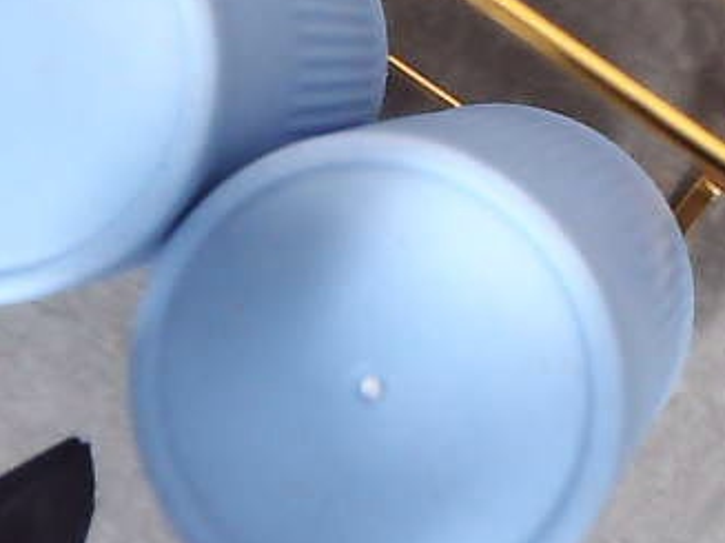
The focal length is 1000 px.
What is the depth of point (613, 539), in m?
0.256
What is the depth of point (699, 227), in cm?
24.0
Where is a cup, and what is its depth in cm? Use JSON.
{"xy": [413, 333], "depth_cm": 11.4}
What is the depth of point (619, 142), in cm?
24.3
